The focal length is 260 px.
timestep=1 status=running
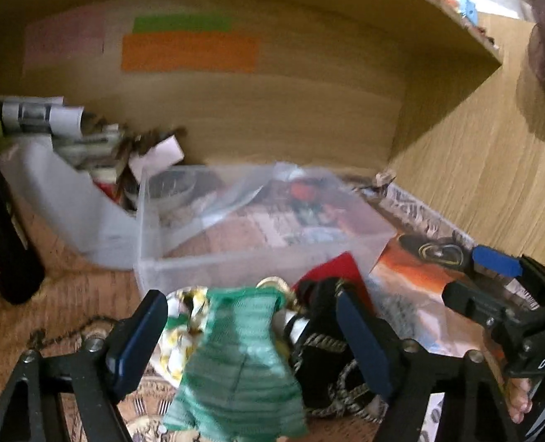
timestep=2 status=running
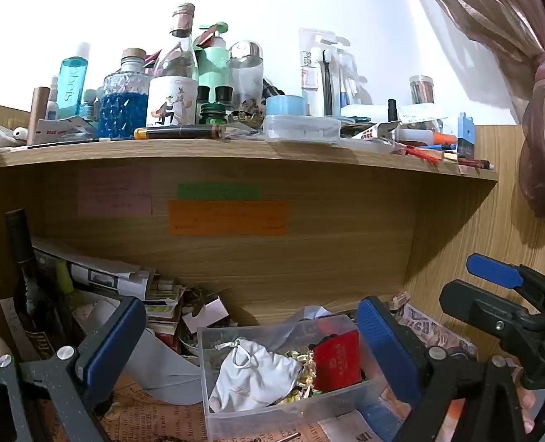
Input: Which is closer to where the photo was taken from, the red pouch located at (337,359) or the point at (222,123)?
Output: Going with the point at (222,123).
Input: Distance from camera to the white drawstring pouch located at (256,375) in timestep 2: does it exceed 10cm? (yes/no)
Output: yes
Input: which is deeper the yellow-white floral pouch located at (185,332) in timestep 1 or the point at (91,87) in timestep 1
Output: My answer is the point at (91,87) in timestep 1.
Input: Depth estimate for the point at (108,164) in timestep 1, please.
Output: 25.3cm from the camera.
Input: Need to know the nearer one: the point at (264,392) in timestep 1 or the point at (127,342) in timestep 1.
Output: The point at (127,342) in timestep 1 is the nearer one.
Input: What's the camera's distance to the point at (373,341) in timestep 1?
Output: That's 7.6cm.
